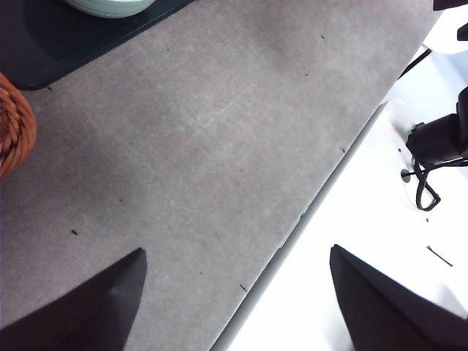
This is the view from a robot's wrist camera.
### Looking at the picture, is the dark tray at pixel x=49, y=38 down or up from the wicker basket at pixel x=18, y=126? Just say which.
up

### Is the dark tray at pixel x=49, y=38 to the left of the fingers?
Yep

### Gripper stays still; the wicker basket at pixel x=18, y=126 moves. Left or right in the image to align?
right

